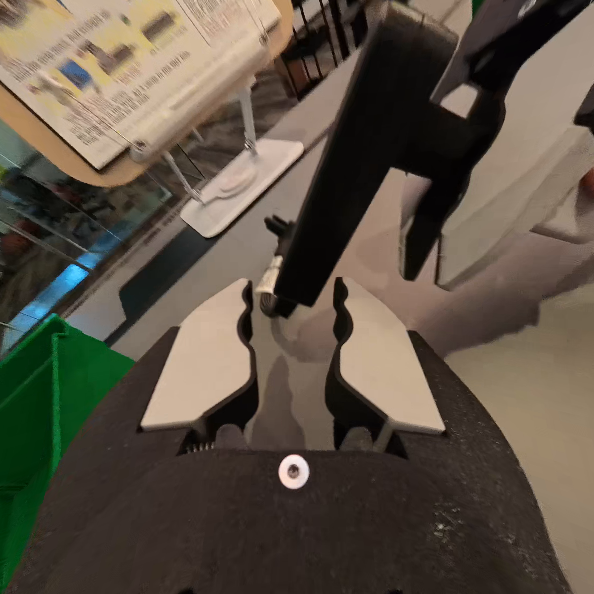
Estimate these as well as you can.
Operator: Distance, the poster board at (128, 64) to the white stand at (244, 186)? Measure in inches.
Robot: Around 7.5 in
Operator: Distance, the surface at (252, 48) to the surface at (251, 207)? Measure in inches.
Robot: Around 7.1 in
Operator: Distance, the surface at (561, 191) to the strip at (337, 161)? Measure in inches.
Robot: Around 2.7 in
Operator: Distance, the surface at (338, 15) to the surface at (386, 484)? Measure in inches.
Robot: Around 88.0 in
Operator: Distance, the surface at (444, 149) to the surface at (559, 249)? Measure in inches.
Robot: Around 6.0 in
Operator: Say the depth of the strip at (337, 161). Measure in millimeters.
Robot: Around 89 mm
